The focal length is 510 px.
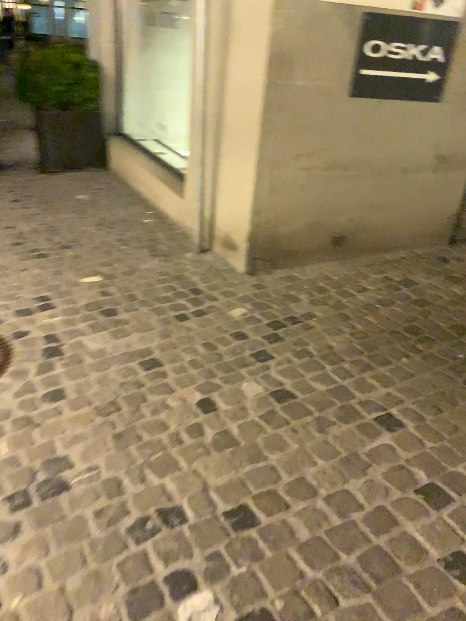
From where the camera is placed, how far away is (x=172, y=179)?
442 cm

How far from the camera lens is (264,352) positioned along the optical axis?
228cm

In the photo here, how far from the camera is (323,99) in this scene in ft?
9.00

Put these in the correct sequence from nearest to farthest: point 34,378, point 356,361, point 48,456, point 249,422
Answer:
point 48,456 < point 249,422 < point 34,378 < point 356,361

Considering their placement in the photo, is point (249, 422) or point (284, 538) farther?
point (249, 422)

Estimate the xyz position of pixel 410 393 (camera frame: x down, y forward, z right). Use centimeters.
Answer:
(36, 204, 71)

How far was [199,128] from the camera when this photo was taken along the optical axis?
10.8ft

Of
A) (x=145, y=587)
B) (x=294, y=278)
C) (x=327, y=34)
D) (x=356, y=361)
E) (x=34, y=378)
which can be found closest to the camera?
(x=145, y=587)

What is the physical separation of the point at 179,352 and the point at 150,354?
13cm

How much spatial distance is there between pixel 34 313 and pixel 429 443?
194cm

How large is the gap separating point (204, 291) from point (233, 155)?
0.83 m

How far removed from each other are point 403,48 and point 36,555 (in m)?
2.82

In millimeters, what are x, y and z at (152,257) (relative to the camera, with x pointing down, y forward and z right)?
(-304, 3338, -516)

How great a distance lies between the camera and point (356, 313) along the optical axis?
2619mm

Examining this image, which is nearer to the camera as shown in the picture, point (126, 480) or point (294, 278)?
point (126, 480)

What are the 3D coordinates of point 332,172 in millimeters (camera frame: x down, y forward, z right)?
(-760, 2959, 580)

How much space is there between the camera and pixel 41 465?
1.64 m

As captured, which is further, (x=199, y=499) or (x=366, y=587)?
(x=199, y=499)

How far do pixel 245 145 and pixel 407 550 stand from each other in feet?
7.17

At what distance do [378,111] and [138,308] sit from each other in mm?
1710

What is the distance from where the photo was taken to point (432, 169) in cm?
313

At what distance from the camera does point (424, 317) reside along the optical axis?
8.46ft

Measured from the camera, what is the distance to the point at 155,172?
4.67m
